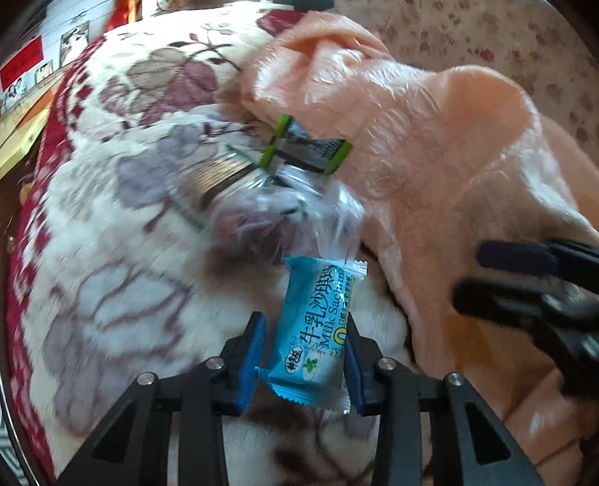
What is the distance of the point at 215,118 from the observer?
0.830 feet

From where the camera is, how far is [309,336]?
0.305ft

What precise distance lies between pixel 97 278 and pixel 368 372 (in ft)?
0.56

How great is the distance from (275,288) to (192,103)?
0.921 ft

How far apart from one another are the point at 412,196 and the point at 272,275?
0.12m

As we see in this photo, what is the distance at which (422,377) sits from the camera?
69mm

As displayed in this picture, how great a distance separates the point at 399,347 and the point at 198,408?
142 mm

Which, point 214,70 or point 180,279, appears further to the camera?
point 214,70

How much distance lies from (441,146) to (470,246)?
0.08 m

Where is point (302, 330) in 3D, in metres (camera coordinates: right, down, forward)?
(0.001, 0.037, 0.094)

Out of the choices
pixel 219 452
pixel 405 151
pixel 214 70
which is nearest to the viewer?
pixel 219 452

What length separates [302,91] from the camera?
0.659ft

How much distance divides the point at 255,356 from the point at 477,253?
0.15 metres

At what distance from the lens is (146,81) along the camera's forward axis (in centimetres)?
21.4

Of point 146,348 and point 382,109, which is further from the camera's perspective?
point 382,109

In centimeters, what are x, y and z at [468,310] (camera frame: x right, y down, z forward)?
(7.6, 2.9, 8.3)

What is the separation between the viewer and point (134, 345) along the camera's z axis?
0.336 feet

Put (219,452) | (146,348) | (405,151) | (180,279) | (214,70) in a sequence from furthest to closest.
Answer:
(214,70) > (405,151) > (180,279) > (146,348) > (219,452)

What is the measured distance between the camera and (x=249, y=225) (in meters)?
0.12

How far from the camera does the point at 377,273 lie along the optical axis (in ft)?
0.58

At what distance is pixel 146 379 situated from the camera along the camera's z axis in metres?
0.06

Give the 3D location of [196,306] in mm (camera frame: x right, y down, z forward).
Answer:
(-61, 36, 127)

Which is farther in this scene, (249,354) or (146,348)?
(146,348)
